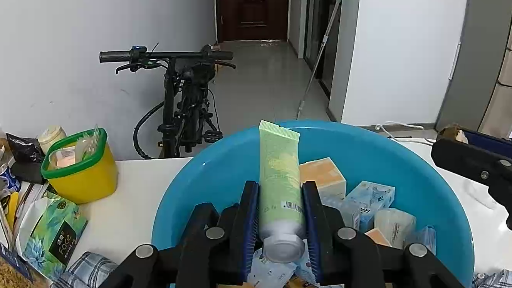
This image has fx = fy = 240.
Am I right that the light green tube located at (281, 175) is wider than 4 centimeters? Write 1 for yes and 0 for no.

0

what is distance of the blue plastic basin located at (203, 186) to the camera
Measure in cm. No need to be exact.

Around 27 centimeters.

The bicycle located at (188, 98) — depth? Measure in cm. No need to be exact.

Around 122 centimeters.

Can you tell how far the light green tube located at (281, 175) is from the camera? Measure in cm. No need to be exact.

Around 12 centimeters.

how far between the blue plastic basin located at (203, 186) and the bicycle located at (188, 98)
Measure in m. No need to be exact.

Around 1.05 meters.

